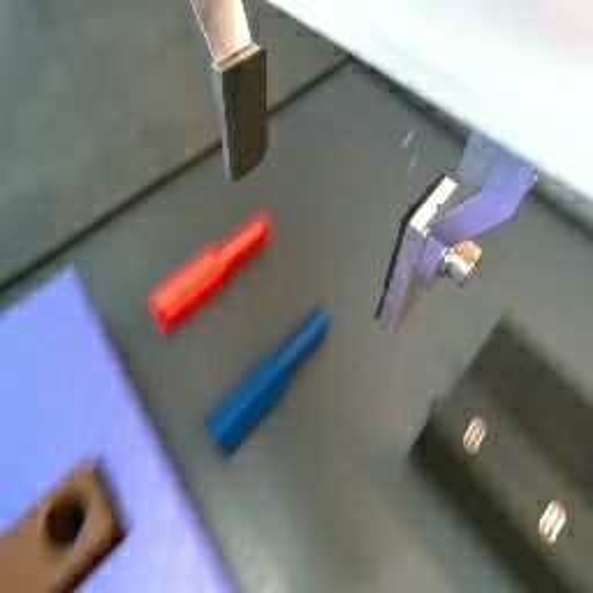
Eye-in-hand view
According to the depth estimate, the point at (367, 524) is 21.3 cm from the camera.
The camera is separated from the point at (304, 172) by 34.9 cm.
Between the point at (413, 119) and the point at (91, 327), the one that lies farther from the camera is the point at (413, 119).
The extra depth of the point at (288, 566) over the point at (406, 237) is 9.0 cm.
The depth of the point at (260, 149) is 18.2 cm.
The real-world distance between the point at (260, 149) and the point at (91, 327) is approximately 12.5 cm.
